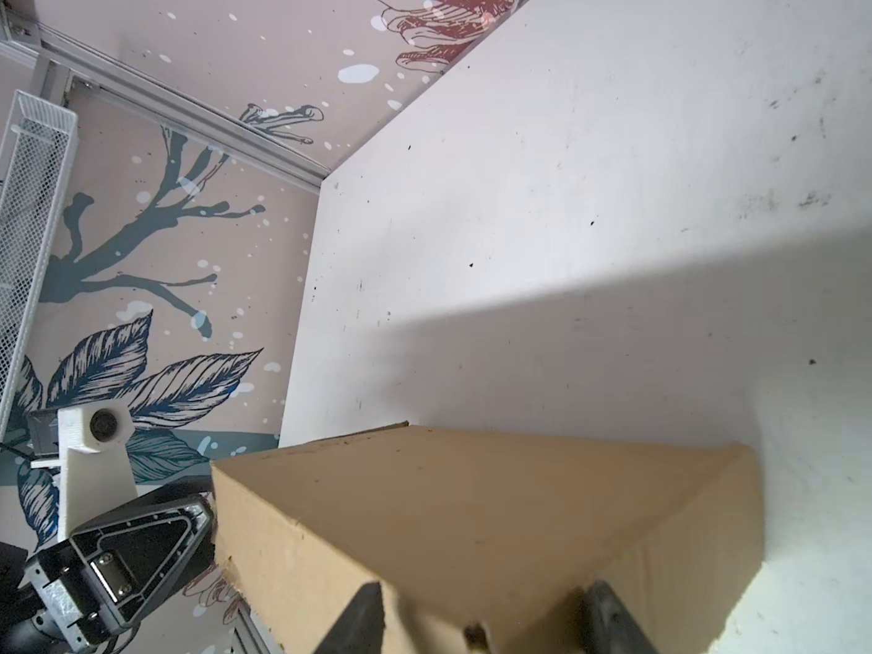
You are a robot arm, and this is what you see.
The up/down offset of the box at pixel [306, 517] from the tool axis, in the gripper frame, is 1.1 inches down.
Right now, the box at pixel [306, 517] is 3.5 inches from the gripper tips.
